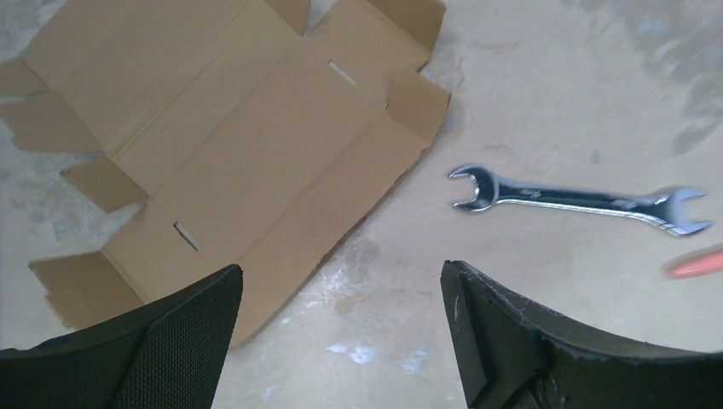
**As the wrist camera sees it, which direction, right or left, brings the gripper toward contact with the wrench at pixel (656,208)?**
right

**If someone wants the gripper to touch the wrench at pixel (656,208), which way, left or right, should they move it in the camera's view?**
right

